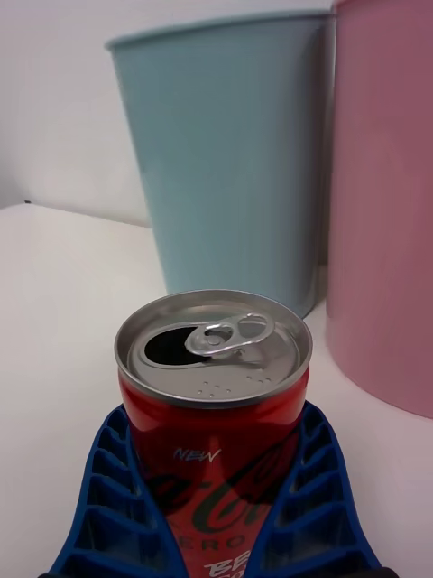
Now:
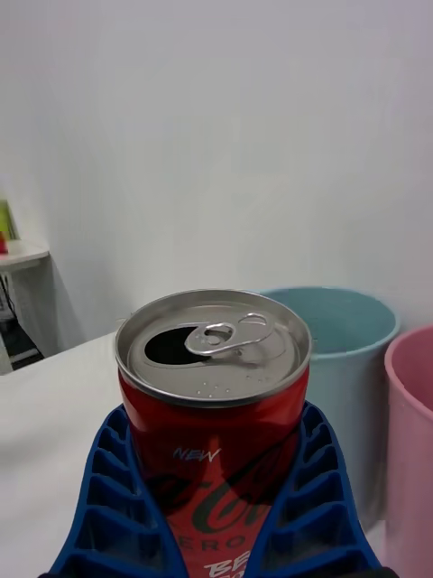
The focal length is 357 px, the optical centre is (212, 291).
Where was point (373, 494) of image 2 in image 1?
[312, 278]
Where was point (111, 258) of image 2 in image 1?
out of view
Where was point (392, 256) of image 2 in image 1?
out of view
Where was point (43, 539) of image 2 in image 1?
out of view
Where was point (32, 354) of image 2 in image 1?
out of view
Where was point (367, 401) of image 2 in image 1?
[306, 118]
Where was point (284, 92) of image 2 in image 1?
out of view
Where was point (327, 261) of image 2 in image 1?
[241, 11]
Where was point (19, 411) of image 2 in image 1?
out of view
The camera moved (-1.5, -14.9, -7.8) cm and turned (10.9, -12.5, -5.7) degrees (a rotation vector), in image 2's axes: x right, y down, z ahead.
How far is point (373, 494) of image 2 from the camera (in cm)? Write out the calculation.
Match in image 1: (312, 278)
Lens distortion: small
With the camera's turn undone = (312, 278) rotated by (-10.9, 12.5, 5.7) degrees = (403, 364)
Disparity in y = 364 - 494 = -130 px
Pixels from centre = 364 - 291 = 73 px
Depth = (focal length × move down - pixels from centre × move ahead) / disparity = (357 × (-14.9) - 73 × (-7.8)) / (-130) = (-5319.3 - (-569.4)) / (-130) = -4749.9 / (-130) = 36.5 cm
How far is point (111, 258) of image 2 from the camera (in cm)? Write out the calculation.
Match in image 1: out of view, so can't triangulate
Depth ≈ 94.0 cm
